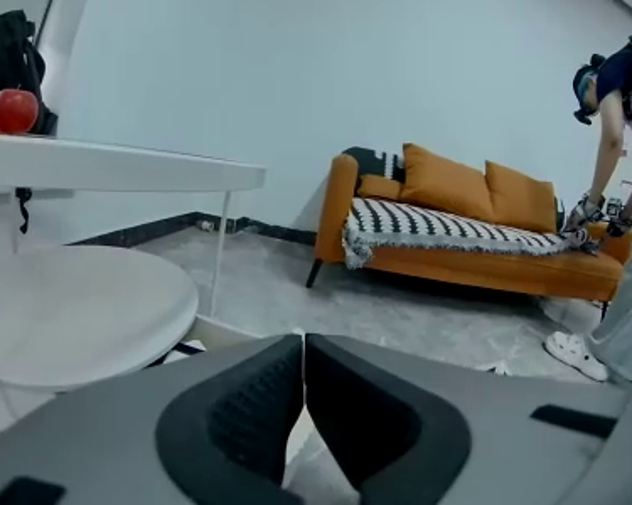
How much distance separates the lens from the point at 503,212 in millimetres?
1266

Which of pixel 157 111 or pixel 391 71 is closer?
pixel 157 111

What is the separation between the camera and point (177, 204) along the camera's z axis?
4.339 ft

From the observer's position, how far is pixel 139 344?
0.991 feet

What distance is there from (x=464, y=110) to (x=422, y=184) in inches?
28.41

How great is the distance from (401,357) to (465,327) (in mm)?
1093

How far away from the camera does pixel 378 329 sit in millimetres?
874

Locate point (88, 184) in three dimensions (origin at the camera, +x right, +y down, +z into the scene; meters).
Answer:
(-0.133, -0.035, 0.114)

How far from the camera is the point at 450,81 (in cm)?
130.4

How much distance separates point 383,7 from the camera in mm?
1169

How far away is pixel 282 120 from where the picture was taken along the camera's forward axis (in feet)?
4.70

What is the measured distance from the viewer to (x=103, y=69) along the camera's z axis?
55.3cm

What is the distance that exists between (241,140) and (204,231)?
629 millimetres

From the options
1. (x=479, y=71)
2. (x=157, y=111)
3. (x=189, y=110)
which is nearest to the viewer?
(x=157, y=111)

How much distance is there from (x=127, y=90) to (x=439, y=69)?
171.2 cm

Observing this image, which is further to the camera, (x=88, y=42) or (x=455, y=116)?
(x=455, y=116)

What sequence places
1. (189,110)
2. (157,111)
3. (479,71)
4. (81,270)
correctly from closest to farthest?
(81,270) < (157,111) < (189,110) < (479,71)

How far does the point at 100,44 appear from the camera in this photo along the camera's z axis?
492mm

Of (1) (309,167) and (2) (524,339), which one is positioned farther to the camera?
(1) (309,167)

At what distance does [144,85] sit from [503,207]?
6.168 ft

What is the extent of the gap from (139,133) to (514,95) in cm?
222.5

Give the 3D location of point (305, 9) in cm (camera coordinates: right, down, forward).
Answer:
(-4.3, -154.1, 118.9)

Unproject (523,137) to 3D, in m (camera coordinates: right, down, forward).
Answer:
(1.436, -0.729, 1.375)
